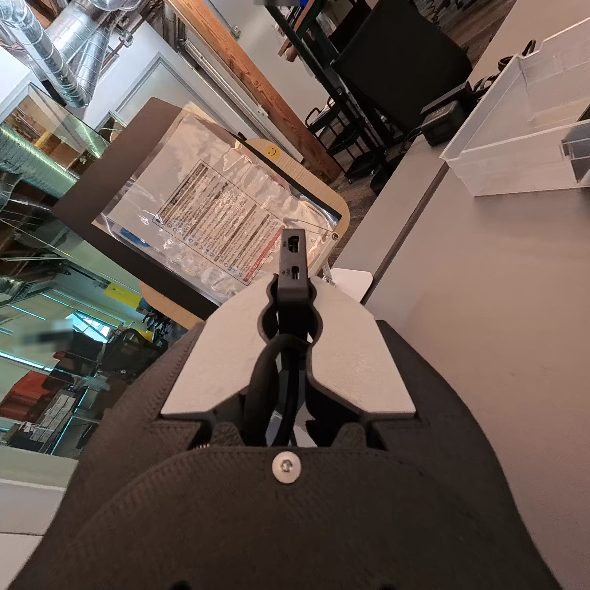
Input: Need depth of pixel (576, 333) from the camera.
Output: 0.248 m.
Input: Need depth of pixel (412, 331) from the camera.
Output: 0.380 m.
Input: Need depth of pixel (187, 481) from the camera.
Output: 0.047 m.
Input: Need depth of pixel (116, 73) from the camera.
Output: 2.960 m.
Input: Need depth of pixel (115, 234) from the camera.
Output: 0.375 m.
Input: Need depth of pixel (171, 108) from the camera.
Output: 0.454 m.
